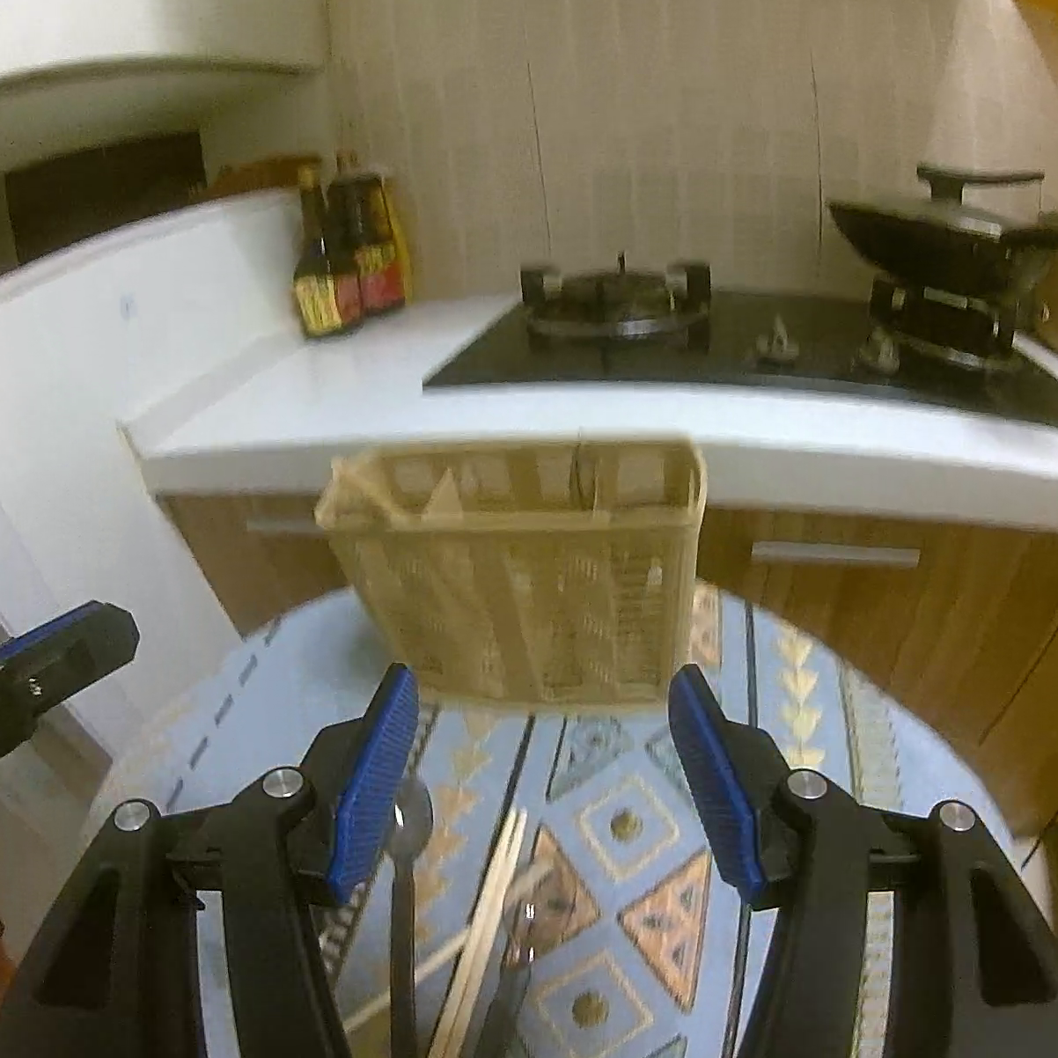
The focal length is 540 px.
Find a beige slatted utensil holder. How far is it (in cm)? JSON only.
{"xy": [522, 573], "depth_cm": 24.5}
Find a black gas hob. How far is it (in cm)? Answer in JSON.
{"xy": [820, 330], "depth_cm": 51.0}
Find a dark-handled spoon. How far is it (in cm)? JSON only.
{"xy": [409, 835], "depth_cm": 26.3}
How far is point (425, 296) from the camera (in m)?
0.905
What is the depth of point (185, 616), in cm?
56.8
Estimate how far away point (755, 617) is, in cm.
35.1
